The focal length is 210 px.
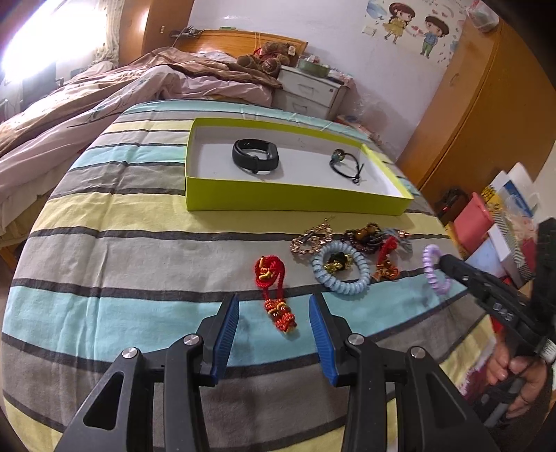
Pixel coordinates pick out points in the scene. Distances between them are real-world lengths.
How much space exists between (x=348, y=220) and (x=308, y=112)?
1.23m

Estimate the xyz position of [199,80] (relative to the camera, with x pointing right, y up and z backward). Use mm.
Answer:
(-352, 750, -728)

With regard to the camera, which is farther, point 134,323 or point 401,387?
point 134,323

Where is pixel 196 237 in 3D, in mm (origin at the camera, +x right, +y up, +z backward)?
(-61, 4, -158)

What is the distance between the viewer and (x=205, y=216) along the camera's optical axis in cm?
17.3

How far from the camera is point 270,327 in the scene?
13.0 centimetres

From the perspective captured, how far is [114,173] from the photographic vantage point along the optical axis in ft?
0.56

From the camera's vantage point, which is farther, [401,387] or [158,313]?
[158,313]

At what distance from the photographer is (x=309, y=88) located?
3.388 ft

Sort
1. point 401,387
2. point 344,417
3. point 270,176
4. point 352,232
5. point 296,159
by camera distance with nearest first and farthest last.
1. point 401,387
2. point 344,417
3. point 352,232
4. point 270,176
5. point 296,159

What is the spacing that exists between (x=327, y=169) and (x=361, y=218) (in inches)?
3.73

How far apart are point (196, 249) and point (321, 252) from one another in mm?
100

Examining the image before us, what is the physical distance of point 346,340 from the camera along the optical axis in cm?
7.6

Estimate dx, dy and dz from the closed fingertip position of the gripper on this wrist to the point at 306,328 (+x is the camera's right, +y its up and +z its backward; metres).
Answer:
(0.021, -0.023, -0.005)

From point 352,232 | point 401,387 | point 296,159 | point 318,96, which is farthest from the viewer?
point 318,96

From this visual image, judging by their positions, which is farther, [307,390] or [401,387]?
[307,390]

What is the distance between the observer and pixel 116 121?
254 mm

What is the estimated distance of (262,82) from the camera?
3.293 feet

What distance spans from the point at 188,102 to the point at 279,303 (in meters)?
0.44

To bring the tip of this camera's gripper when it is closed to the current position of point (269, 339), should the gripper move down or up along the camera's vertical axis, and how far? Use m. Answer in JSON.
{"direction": "down", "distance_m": 0.026}

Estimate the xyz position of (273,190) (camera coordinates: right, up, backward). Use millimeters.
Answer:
(-2, 45, -176)

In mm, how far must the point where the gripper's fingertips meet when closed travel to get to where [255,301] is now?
17

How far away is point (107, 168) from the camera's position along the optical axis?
0.17 meters

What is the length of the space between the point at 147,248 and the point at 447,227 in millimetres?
1122

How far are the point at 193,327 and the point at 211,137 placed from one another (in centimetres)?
24.3

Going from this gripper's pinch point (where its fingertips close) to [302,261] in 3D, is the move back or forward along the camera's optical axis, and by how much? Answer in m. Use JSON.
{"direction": "forward", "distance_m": 0.041}

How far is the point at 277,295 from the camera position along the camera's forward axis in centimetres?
14.3
